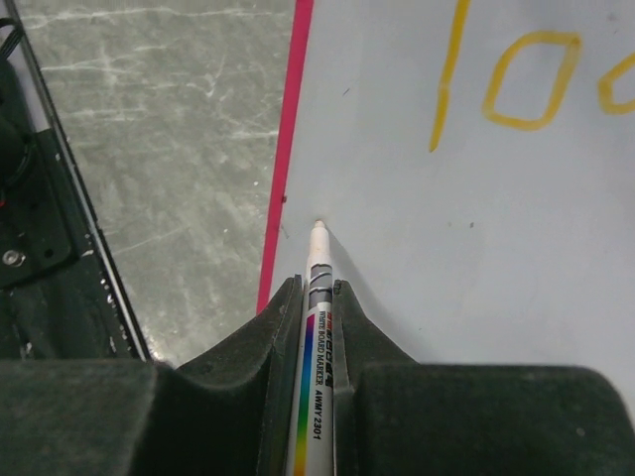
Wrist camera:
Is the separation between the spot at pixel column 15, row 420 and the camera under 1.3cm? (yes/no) no
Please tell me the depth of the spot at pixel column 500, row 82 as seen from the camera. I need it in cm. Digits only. 14.2
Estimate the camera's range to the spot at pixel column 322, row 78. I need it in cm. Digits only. 15.6
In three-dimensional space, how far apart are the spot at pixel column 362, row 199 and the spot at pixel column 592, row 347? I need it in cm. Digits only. 13.1
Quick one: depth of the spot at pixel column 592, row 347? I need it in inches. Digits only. 7.7
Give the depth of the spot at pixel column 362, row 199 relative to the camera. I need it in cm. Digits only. 18.1
